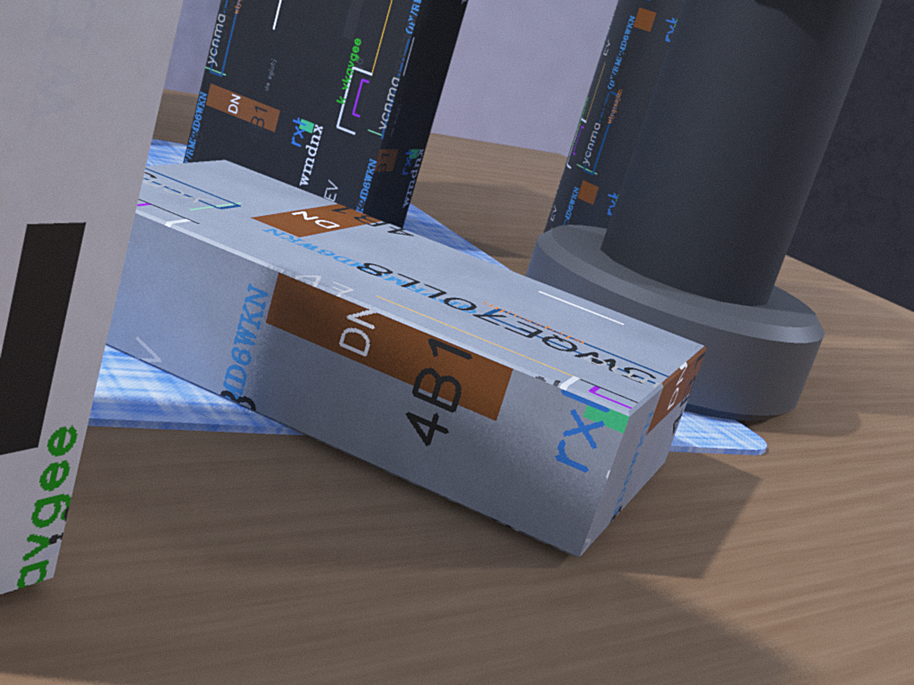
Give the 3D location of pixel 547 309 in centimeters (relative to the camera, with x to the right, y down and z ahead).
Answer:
(2.5, -0.9, 35.4)

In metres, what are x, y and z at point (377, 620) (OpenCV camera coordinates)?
(-0.015, 0.054, 0.252)

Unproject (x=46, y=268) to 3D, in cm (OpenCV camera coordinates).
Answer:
(-6.2, -1.1, 19.8)

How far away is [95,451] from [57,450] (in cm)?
7.0

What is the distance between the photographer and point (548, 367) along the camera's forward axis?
0.304 m

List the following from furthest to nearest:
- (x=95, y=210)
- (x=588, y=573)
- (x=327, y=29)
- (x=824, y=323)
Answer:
1. (x=824, y=323)
2. (x=327, y=29)
3. (x=588, y=573)
4. (x=95, y=210)

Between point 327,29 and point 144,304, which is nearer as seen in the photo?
point 144,304

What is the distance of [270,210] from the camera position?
0.369 metres

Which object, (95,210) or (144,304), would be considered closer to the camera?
(95,210)

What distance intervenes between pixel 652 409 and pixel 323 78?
250 millimetres

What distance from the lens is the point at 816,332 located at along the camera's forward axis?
45.1 cm

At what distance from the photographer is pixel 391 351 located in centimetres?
30.8

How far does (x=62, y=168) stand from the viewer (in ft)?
0.631

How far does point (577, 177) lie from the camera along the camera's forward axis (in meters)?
0.537

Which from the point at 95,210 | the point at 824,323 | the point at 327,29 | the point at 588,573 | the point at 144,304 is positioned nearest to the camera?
the point at 95,210

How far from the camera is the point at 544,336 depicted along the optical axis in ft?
1.074

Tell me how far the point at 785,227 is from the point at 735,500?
116 mm

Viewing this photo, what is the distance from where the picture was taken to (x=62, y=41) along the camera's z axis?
18.3 cm

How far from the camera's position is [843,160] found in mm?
3527

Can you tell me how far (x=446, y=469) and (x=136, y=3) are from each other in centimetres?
14.8

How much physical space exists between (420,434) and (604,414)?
4.6 centimetres

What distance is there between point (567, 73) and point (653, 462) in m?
2.888

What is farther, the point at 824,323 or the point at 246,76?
the point at 824,323
